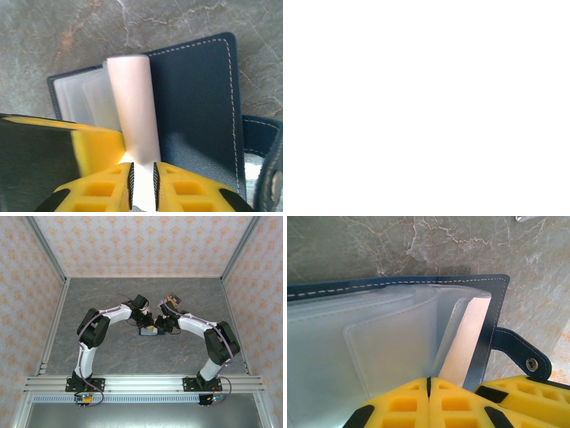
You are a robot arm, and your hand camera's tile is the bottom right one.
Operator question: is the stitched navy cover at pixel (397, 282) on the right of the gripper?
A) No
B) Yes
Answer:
A
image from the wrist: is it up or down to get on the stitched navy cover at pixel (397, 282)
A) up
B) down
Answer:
A
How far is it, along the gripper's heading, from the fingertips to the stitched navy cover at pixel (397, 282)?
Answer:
1.3 cm
